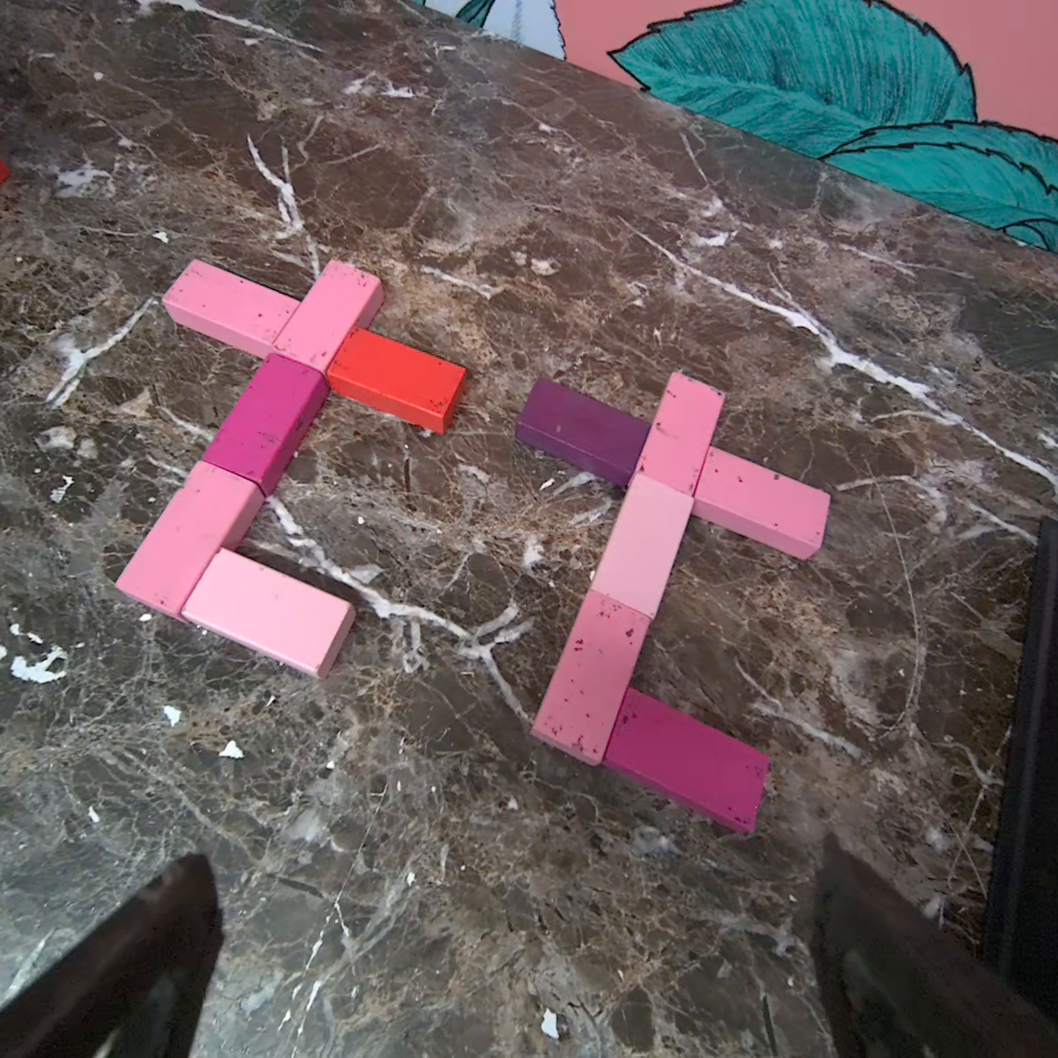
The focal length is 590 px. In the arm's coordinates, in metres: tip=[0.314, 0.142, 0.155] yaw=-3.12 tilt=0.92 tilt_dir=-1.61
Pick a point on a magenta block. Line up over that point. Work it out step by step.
Magenta block: pixel (697, 765)
Where the gripper would land: (483, 866)
Gap right in the picture ≈ 0.081 m
Gap up in the picture ≈ 0.033 m
Picture right, in the arm's axes = (cos(yaw), sin(yaw)) = (cos(-3.12), sin(-3.12)) = (-1.000, -0.022)
Picture up, in the arm's axes = (-sin(yaw), cos(yaw)) = (0.022, -1.000)
Move = gap right × picture right + gap up × picture up = 0.081 × (-1.000, -0.022) + 0.033 × (0.022, -1.000) = (-0.080, -0.035) m
New position = tip + move = (0.314, 0.142) + (-0.080, -0.035) = (0.234, 0.107) m
Distance to move = √((-0.080)² + (-0.035)²) = 0.087 m
Lined up before the move (within 0.02 m)? 0.087 ≥ 0.02, so no
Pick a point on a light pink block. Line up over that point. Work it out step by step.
Light pink block: pixel (762, 504)
Where the gripper would land: (483, 866)
Gap right in the picture ≈ 0.124 m
Gap up in the picture ≈ 0.140 m
Picture right, in the arm's axes = (cos(yaw), sin(yaw)) = (cos(-3.12), sin(-3.12)) = (-1.000, -0.022)
Picture up, in the arm's axes = (-sin(yaw), cos(yaw)) = (0.022, -1.000)
Move = gap right × picture right + gap up × picture up = 0.124 × (-1.000, -0.022) + 0.140 × (0.022, -1.000) = (-0.121, -0.143) m
New position = tip + move = (0.314, 0.142) + (-0.121, -0.143) = (0.193, -0.001) m
Distance to move = √((-0.121)² + (-0.143)²) = 0.187 m
Lined up before the move (within 0.02 m)? 0.187 ≥ 0.02, so no
